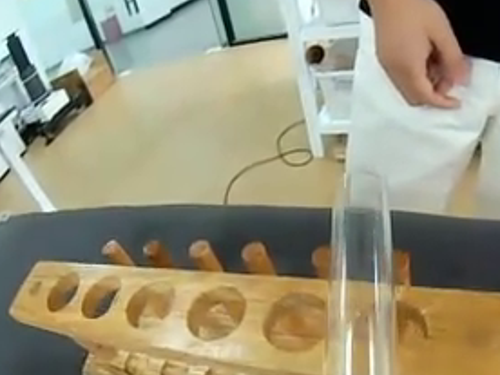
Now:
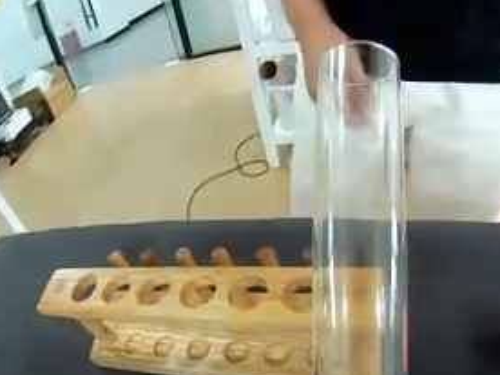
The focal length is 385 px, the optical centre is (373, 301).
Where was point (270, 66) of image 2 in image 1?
[317, 51]
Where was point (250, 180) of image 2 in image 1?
[293, 169]
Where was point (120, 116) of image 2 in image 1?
[160, 101]
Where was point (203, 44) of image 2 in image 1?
[247, 32]
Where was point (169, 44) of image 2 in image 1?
[212, 31]
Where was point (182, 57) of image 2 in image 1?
[224, 44]
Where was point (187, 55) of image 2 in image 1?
[230, 42]
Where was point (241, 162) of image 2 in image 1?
[284, 150]
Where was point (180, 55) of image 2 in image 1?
[222, 42]
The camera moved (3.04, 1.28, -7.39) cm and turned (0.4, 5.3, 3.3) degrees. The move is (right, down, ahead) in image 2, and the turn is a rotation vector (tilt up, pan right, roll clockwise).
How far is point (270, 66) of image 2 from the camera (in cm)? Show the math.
Match in image 1: (317, 51)
Lens distortion: too large to triangulate
Depth ≈ 116.4 cm
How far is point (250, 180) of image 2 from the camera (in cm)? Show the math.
Match in image 1: (293, 169)
Lens distortion: too large to triangulate
Depth ≈ 157.2 cm
